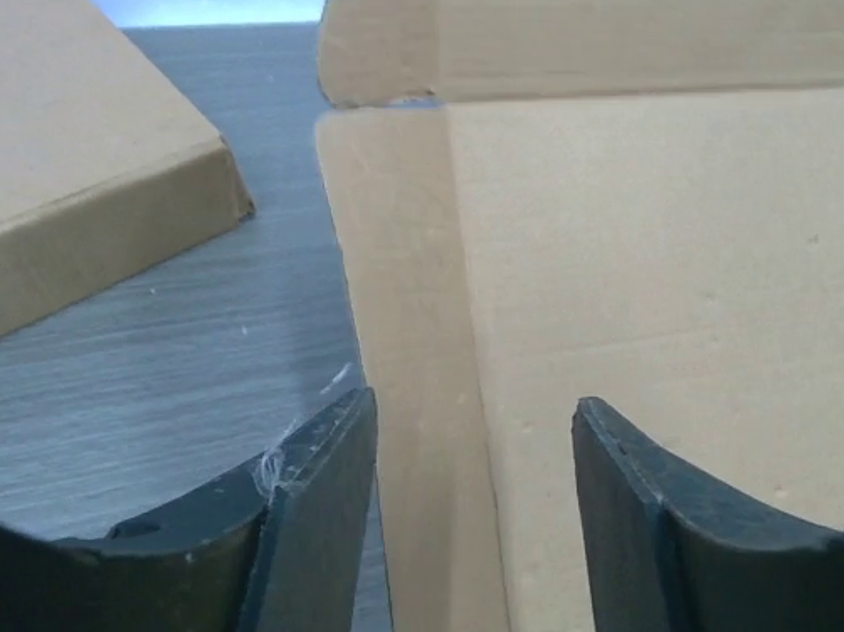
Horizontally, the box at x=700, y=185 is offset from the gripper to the right.
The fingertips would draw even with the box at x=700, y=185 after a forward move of 10.5 centimetres.
